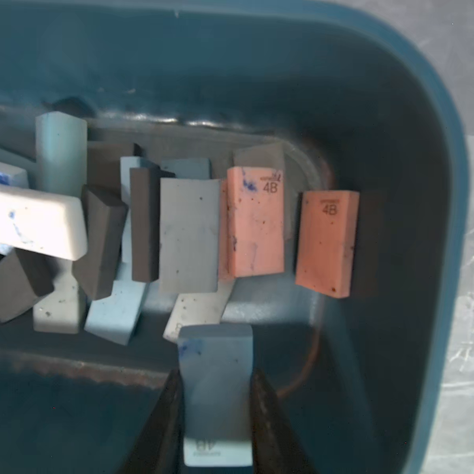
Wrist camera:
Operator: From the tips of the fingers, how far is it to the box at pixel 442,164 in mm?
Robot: about 95 millimeters
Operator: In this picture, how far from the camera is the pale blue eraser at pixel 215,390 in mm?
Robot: about 87 millimeters
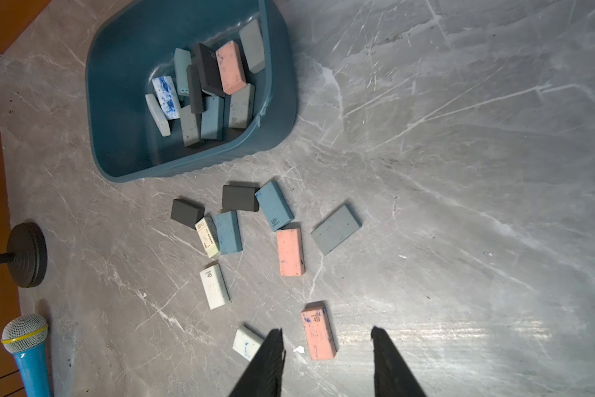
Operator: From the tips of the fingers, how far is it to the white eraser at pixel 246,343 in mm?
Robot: about 214 millimeters
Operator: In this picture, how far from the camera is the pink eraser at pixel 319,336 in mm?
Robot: about 234 millimeters
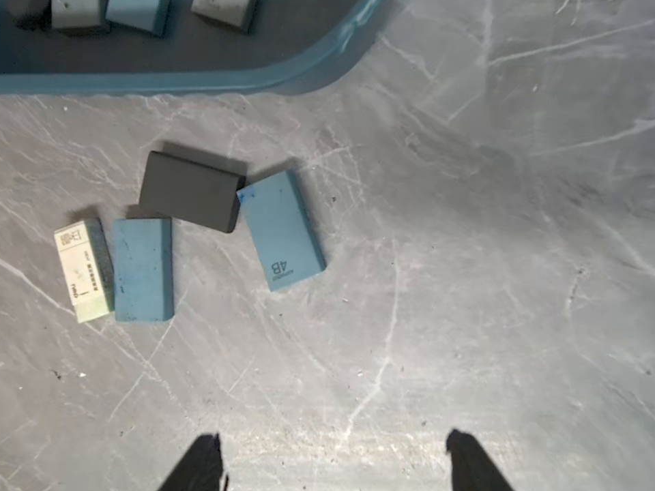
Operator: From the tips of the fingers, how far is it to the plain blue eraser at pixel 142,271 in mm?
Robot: about 145 millimeters
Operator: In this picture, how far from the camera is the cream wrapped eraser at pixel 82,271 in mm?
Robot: about 212 millimeters
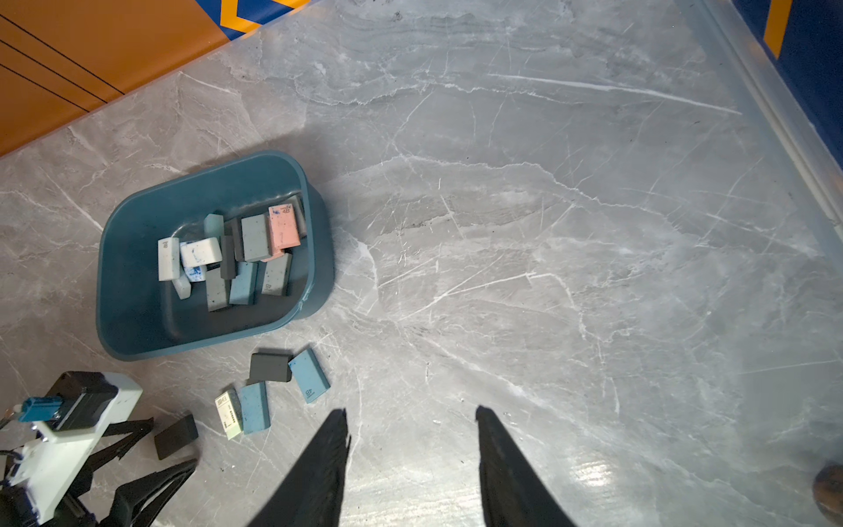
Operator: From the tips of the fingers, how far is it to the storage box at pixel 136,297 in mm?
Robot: about 390 millimeters
